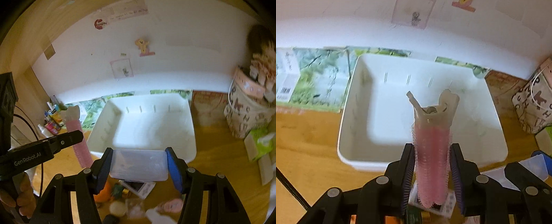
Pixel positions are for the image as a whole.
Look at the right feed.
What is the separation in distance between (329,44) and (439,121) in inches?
13.41

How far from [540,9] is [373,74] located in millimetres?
434

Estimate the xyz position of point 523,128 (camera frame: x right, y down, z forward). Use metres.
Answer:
(0.347, 0.058, 0.437)

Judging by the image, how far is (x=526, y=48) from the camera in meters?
0.33

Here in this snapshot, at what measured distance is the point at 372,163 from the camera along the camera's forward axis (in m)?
0.23

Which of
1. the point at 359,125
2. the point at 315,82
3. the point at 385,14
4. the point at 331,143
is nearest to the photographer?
the point at 385,14

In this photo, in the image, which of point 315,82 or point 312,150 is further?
point 315,82

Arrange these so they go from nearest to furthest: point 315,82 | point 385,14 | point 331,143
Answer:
point 385,14 < point 331,143 < point 315,82

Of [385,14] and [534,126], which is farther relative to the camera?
[534,126]

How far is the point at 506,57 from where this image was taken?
1.192ft

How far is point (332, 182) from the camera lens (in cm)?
26.8

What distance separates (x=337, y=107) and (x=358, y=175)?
16.5cm

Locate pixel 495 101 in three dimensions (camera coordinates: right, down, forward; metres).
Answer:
(0.258, -0.032, 0.476)

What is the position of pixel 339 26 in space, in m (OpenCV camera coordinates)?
(-0.160, -0.174, 0.283)

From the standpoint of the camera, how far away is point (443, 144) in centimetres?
10.5

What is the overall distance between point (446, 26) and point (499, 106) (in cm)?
30.9

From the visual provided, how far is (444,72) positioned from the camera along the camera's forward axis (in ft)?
1.31

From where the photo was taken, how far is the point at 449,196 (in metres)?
0.28

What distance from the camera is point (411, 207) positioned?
25.0cm

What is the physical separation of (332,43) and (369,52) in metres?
0.09

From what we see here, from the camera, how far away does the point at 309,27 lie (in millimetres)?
270

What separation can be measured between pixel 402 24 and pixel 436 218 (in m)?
0.38

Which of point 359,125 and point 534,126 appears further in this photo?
point 534,126
